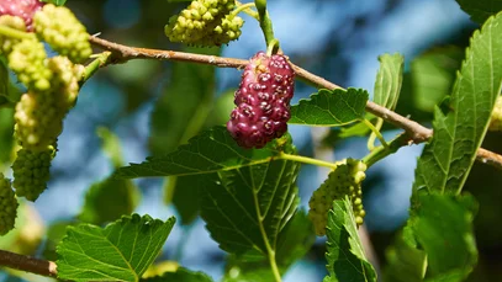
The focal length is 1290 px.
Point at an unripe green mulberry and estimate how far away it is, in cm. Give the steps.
Pixel: (47, 106)
Edges: (25, 147), (72, 63)
Size in pixels = √((72 - 25)² + (147 - 63)²) = 96 px
Real size ≈ 2.1 cm
Distance from the camera = focal length × real size / size in pixels = 1290 × 2.1 / 96 = 28.2 cm
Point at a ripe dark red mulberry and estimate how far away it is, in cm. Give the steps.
Pixel: (263, 101)
Edges: (248, 148), (276, 56)
Size in pixels = √((276 - 248)² + (148 - 56)²) = 96 px
Real size ≈ 2.3 cm
Distance from the camera = focal length × real size / size in pixels = 1290 × 2.3 / 96 = 30.9 cm
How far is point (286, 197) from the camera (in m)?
0.372
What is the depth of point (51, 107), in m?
0.282
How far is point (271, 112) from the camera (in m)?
0.309
